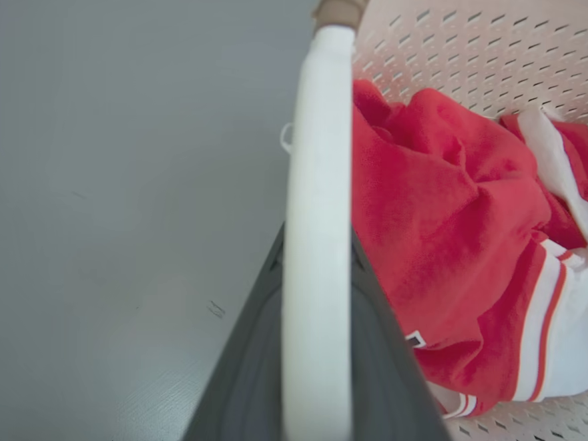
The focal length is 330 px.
The depth of the spot at x=506, y=110 is 19 centimetres.
Along the camera's viewing axis, the spot at x=537, y=329 is 15 centimetres out.
The distance between the lens and the spot at x=396, y=23 is 14 centimetres.
Comparing the spot at x=492, y=385 with the spot at x=582, y=133, the object at greater depth is the spot at x=582, y=133.
The Euclidean distance from the spot at x=582, y=133 to the spot at x=492, y=385 measures 15 centimetres.
